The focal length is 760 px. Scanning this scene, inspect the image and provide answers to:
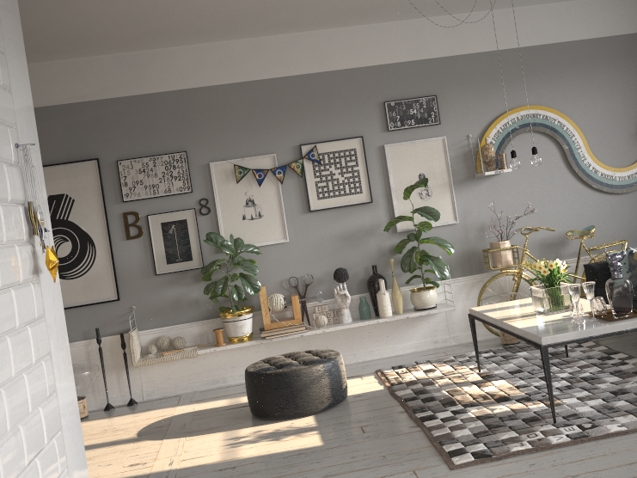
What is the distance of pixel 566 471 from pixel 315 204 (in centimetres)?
368

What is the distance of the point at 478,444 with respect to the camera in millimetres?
4088

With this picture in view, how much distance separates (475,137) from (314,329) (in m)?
2.30

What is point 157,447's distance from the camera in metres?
5.18

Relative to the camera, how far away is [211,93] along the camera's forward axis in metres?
6.70

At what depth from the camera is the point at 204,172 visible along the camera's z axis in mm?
6717

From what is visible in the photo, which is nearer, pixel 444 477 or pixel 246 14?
pixel 444 477

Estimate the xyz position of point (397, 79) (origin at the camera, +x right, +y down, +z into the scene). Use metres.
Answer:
(0.72, -1.45, 6.85)

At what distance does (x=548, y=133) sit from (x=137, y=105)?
372 centimetres

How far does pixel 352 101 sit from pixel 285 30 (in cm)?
85

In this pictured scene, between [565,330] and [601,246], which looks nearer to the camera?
[565,330]

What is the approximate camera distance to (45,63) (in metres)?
6.58

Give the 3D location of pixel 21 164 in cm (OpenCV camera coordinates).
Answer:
(-94, -24, 245)

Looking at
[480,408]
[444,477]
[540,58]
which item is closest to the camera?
[444,477]

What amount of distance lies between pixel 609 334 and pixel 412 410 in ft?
4.57

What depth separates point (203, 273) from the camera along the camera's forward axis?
254 inches

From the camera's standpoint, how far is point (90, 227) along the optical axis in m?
6.63

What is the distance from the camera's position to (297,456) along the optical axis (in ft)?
14.8

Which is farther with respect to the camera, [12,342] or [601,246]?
[601,246]

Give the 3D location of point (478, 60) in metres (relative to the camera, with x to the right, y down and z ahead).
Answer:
(1.48, -1.65, 6.91)

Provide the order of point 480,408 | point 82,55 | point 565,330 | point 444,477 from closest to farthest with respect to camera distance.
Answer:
point 444,477, point 565,330, point 480,408, point 82,55

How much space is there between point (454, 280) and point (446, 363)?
99cm

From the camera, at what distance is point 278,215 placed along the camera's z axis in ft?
22.2
